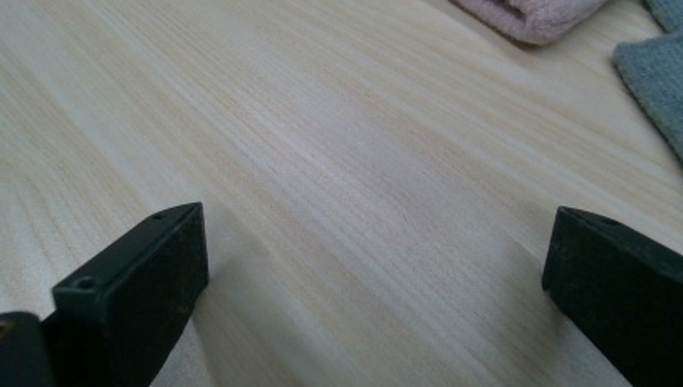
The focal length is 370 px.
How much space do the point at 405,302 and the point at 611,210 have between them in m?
0.07

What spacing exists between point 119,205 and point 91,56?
0.07 metres

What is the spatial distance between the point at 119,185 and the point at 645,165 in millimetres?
165

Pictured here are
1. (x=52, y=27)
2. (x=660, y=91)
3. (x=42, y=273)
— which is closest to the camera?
(x=42, y=273)

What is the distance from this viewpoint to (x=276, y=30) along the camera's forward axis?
0.14 m

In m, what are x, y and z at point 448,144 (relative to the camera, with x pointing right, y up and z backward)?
(0.035, 0.016, -0.119)

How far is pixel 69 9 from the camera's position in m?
0.15

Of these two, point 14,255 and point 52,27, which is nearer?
point 14,255

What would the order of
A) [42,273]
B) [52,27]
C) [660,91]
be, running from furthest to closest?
[52,27], [660,91], [42,273]

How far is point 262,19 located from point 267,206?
8.4cm

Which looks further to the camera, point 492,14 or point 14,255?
point 492,14

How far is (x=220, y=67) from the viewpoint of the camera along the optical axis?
134mm

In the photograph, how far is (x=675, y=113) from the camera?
0.12 metres

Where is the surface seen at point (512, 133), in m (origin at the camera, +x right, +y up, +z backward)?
(0.057, 0.020, -0.121)

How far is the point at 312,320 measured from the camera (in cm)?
9.4

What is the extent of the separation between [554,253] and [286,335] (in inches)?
2.61

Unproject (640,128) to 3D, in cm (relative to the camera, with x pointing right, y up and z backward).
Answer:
(10.0, 2.2, -12.2)

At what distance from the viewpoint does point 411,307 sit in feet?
0.31

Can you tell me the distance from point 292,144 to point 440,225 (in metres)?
0.05

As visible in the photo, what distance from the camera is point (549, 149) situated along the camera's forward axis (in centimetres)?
11.8

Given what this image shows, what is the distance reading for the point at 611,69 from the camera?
13.4cm

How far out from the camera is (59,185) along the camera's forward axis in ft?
0.37

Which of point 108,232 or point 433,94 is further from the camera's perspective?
point 433,94
